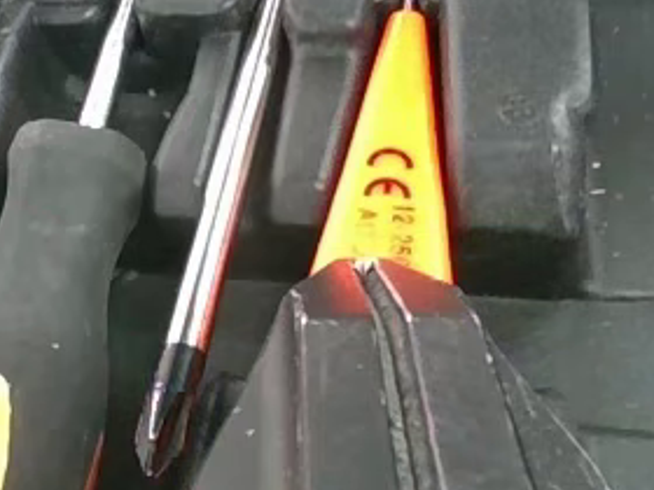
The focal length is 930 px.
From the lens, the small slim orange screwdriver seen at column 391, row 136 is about 0.120 m away.
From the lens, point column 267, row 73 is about 0.128 m away.
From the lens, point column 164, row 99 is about 0.142 m away.
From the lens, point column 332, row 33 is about 0.127 m away.
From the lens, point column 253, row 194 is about 0.121 m away.
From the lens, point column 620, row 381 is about 0.114 m away.
